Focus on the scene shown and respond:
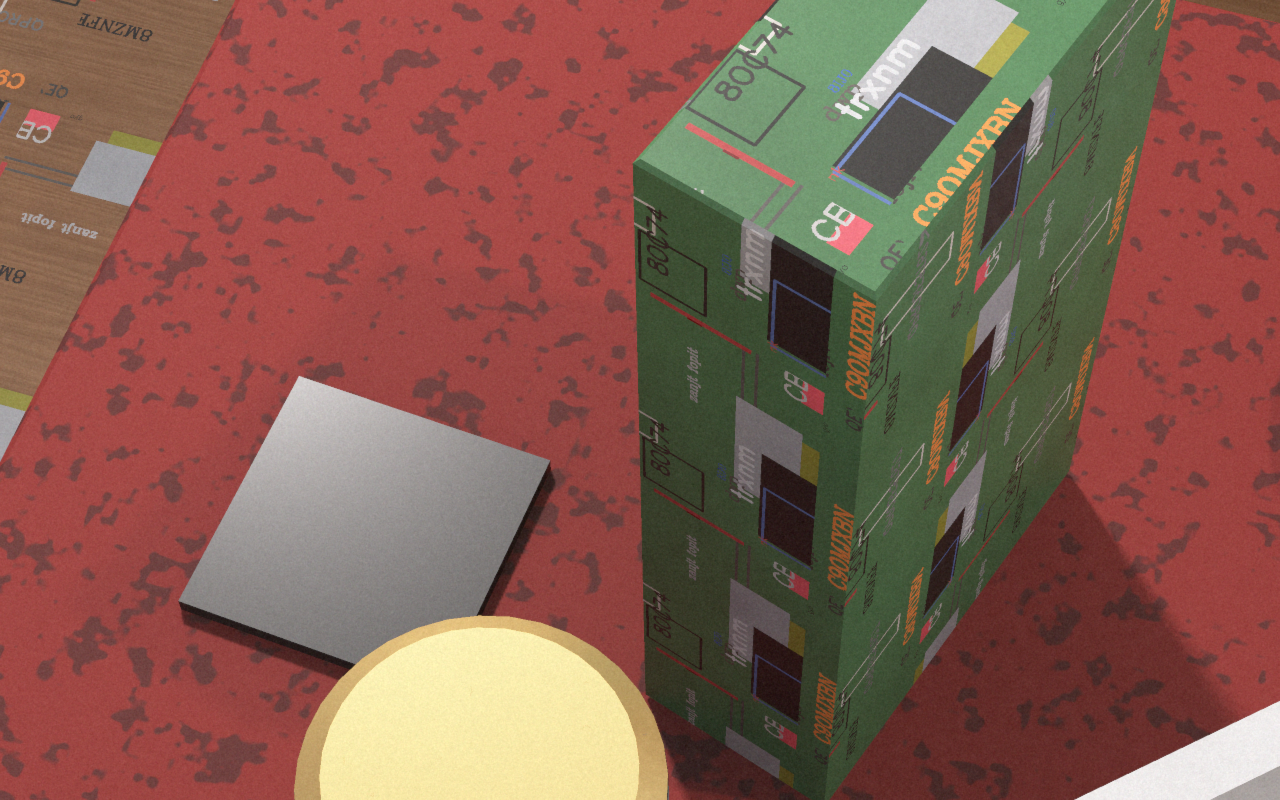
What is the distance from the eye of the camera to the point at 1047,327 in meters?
0.498

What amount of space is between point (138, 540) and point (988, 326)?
199 millimetres

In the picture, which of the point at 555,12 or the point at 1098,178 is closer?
the point at 1098,178

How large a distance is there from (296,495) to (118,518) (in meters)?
0.036

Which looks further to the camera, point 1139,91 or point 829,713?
point 829,713

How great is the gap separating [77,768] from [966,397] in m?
0.193

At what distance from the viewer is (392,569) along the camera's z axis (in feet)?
1.868

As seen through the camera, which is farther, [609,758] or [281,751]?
[281,751]

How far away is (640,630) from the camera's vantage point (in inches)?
22.27

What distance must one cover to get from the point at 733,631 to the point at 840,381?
0.100 metres

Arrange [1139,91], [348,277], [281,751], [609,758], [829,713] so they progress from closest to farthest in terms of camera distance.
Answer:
[609,758], [1139,91], [829,713], [281,751], [348,277]

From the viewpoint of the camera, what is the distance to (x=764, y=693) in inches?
20.54

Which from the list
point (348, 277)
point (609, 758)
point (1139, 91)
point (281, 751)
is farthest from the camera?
point (348, 277)

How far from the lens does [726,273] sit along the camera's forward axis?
0.417 metres

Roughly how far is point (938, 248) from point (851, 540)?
0.207ft

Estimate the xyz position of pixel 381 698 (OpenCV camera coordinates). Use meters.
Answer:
(-0.037, 0.043, 0.410)

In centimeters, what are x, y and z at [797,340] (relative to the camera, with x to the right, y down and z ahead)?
(2.3, -0.9, 41.9)

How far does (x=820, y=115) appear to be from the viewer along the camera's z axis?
414mm

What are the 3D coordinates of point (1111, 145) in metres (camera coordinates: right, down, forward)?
(0.077, -0.042, 0.470)

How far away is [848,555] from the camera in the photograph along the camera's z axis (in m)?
0.460

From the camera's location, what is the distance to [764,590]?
0.489 meters

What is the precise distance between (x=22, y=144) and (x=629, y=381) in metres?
1.143

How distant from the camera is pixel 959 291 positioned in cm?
43.4
